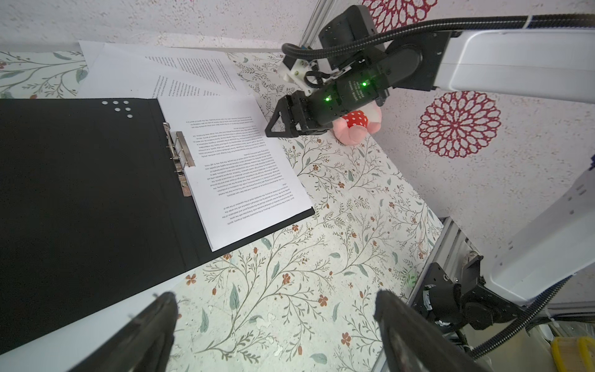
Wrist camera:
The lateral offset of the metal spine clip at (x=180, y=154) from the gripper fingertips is 17cm left.
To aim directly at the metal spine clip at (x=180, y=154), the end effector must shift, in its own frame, down.
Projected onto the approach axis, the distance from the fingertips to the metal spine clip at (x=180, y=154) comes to 29cm.
